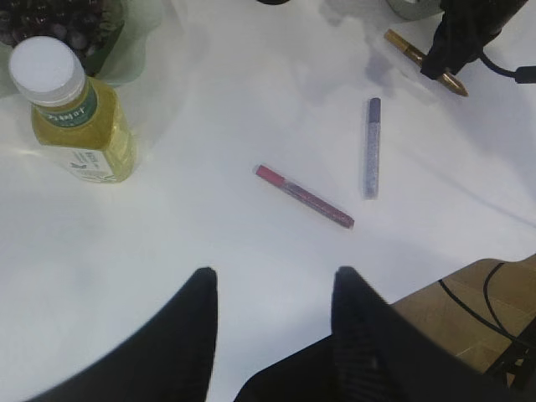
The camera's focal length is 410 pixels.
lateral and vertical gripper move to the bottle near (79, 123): Left by 143 millimetres, up by 7 millimetres
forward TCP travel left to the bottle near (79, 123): 199 millimetres
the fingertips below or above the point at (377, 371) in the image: Above
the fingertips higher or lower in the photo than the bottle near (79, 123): Lower
